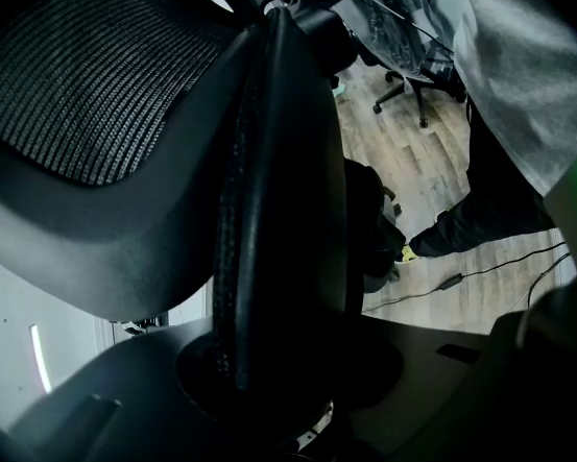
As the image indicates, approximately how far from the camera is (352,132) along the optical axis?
112.1 centimetres

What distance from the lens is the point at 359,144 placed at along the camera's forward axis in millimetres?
1069

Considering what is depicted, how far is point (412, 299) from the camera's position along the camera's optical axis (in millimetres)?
701

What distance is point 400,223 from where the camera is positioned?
82.5 cm

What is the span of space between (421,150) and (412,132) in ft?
0.506

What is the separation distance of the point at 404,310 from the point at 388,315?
9.4 centimetres

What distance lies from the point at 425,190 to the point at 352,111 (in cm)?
94.2

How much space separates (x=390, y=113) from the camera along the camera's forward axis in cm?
90.9

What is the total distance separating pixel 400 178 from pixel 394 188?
7.1cm

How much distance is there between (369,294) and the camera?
86.9 centimetres

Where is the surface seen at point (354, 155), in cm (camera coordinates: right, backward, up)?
(50.3, -108.7, 57.0)

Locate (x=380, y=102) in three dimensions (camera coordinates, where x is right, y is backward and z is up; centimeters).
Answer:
(70.1, -89.9, 96.3)

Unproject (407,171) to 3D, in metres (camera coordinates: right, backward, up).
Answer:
(0.743, -0.821, 0.367)

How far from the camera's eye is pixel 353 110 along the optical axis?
1138 mm

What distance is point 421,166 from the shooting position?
30.03 inches

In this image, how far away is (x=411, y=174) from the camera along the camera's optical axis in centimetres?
80.2
